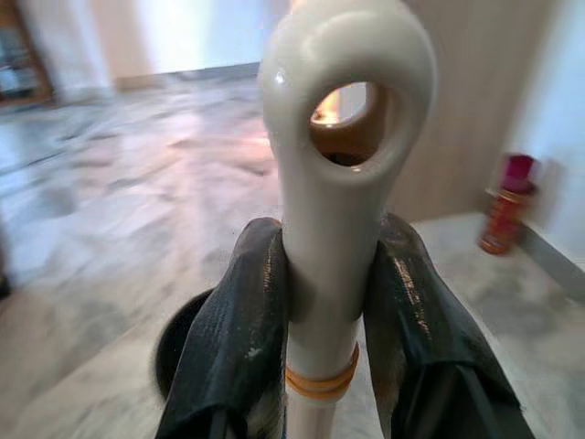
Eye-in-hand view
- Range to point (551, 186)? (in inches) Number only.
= 40.7
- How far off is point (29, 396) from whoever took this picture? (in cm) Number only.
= 88.2
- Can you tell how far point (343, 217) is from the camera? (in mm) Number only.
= 67
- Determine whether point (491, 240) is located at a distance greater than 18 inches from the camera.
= yep
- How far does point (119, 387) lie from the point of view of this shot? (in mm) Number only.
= 885
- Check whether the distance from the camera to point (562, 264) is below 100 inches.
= yep
